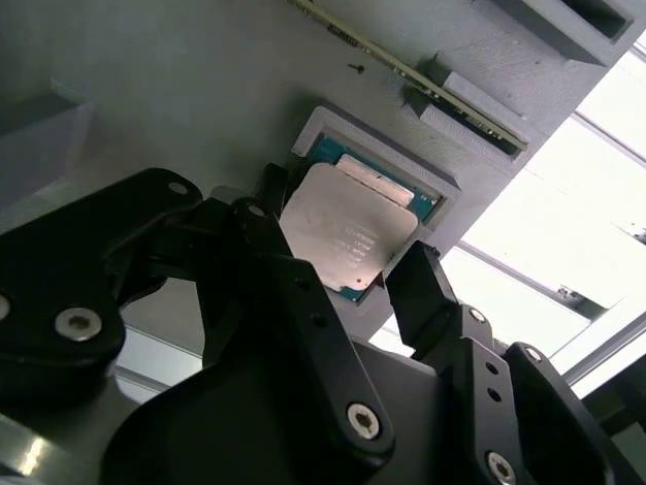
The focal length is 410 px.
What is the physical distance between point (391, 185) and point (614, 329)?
13.8 cm

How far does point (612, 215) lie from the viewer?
16.2cm

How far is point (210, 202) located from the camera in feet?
0.378

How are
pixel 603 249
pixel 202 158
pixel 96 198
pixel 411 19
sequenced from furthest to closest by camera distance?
1. pixel 603 249
2. pixel 202 158
3. pixel 411 19
4. pixel 96 198

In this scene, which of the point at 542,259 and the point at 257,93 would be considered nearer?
the point at 257,93

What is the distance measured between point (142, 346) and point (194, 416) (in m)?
0.166

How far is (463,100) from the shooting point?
113 mm

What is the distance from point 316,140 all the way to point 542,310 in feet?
0.431

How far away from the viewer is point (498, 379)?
93 mm

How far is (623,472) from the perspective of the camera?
3.33 inches

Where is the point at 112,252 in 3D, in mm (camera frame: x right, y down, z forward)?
(-40, 2, 77)

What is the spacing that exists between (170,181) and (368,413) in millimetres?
76

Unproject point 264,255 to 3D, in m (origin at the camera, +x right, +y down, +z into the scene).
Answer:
(-0.013, 0.003, 0.094)

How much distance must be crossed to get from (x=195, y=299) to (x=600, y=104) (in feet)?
0.571

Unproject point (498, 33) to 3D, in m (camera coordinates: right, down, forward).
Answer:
(0.054, -0.064, 0.124)

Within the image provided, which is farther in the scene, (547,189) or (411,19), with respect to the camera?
(547,189)

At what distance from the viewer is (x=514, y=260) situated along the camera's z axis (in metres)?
0.173

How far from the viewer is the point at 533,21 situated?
4.33 inches

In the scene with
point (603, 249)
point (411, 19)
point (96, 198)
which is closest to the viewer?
point (96, 198)

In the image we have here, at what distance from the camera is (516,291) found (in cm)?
18.1

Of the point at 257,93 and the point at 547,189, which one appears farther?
the point at 547,189

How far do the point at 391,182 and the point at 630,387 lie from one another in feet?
4.823

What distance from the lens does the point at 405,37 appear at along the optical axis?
0.126 meters
